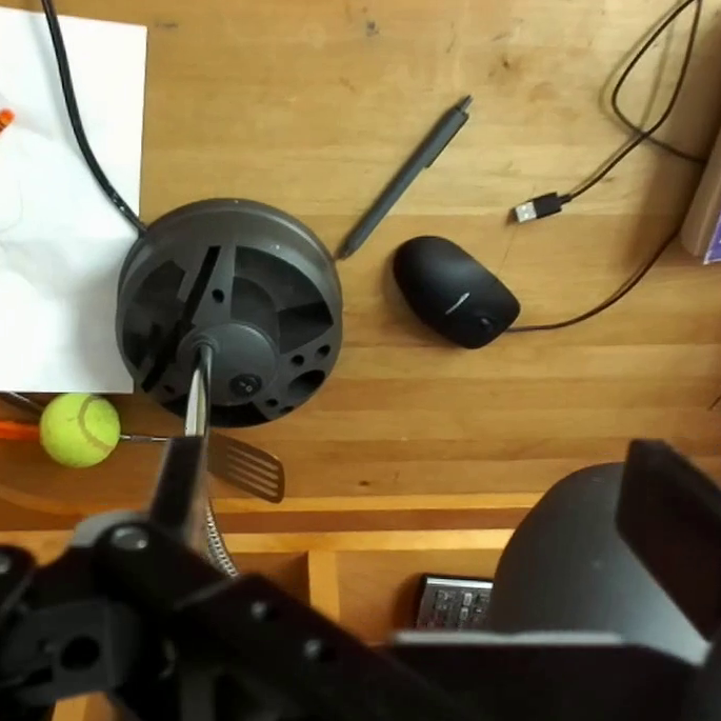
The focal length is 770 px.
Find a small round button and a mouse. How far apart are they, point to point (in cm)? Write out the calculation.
Small round button: pixel (244, 383), depth ≈ 53.2 cm
Mouse: pixel (456, 292), depth ≈ 56.5 cm
Gap across the image ≈ 16.8 cm
Depth gap = 56.5 - 53.2 = 3.3 cm
Straight-line distance = sqrt(gap across the image^2 + depth gap^2) = sqrt(16.8^2 + 3.3^2) = 17.1 cm
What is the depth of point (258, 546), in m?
0.532
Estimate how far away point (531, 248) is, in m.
0.579
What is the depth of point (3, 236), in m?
0.557
